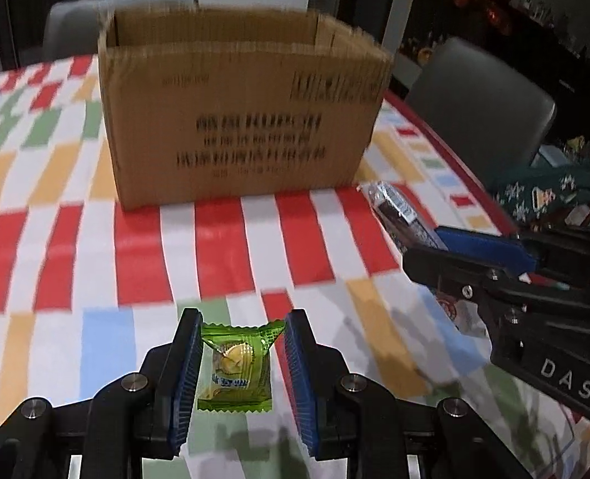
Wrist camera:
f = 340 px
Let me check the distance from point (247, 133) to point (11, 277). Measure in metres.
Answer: They're about 0.229 metres apart.
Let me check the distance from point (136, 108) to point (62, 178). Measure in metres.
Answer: They're about 0.158 metres apart.
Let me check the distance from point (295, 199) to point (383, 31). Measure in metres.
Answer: They're about 2.778 metres apart.
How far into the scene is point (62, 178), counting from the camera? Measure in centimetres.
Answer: I'd estimate 28.8 centimetres.
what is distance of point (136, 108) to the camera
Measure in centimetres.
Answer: The camera is 20.3 centimetres from point (136, 108).
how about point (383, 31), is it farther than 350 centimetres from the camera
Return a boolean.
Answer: False
